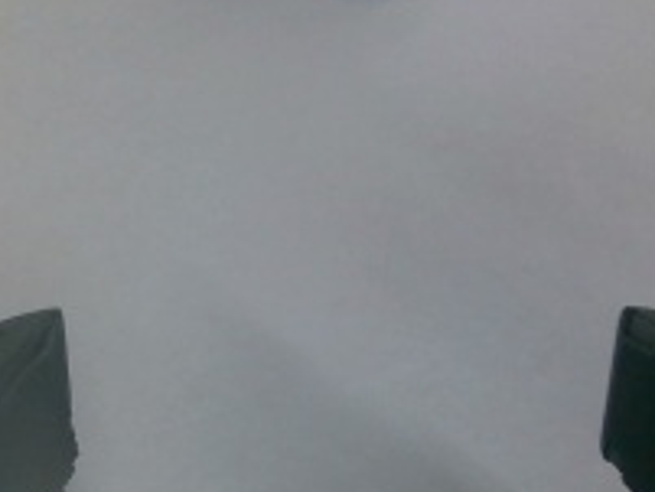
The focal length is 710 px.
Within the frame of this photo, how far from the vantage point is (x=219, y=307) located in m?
0.155

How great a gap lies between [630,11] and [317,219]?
10.9 cm

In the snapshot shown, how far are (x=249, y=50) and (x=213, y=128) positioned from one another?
2.9 centimetres

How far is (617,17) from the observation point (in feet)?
0.667

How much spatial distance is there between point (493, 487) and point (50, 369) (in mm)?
87

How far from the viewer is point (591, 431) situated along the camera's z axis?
0.139 m

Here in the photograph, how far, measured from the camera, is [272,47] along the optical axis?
200 millimetres

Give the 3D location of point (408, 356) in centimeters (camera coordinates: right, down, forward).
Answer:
(1.7, 2.3, 14.9)

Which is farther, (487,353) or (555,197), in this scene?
(555,197)

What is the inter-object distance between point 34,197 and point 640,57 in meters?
0.160

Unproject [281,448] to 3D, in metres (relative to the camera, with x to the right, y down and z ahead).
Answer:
(-0.009, 0.040, 0.138)

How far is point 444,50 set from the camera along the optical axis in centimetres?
19.8

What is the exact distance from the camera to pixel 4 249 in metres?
0.164

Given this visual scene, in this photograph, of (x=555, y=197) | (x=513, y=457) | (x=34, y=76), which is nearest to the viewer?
(x=513, y=457)

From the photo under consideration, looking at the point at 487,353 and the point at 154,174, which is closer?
the point at 487,353

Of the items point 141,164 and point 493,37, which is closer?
point 141,164

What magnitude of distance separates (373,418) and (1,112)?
0.129 metres

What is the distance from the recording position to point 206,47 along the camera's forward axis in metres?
0.201

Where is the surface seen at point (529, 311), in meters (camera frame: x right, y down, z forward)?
(0.043, 0.014, 0.154)

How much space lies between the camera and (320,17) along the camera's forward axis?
8.10 inches

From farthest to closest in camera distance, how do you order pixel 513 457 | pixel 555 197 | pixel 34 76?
pixel 34 76
pixel 555 197
pixel 513 457

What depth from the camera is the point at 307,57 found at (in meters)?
0.198
